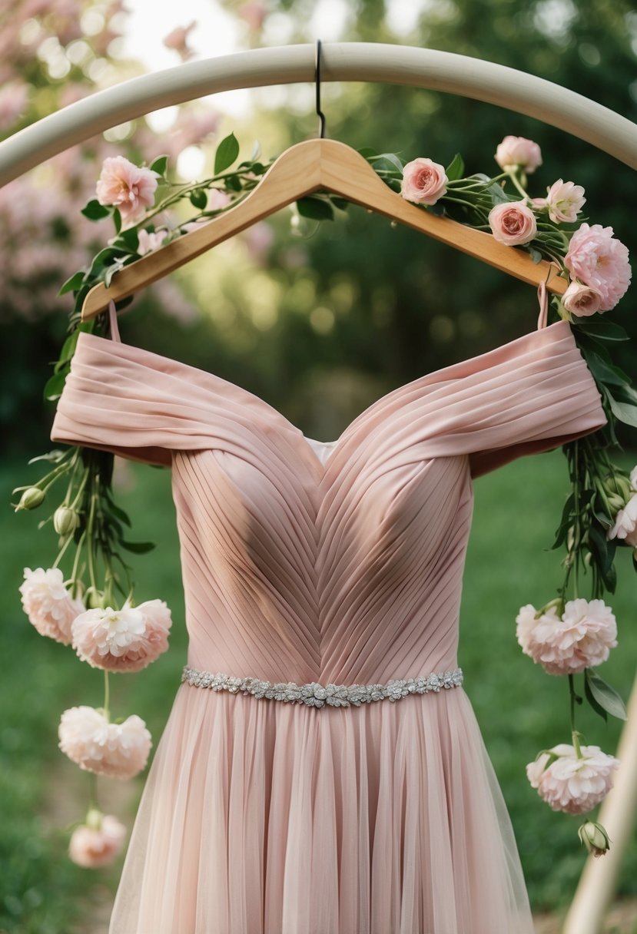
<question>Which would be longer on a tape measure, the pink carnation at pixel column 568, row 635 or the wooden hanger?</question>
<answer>The wooden hanger</answer>
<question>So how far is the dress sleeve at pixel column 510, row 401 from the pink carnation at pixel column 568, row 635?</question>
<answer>0.8 ft</answer>
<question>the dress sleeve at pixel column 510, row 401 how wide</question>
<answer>0.3 ft</answer>
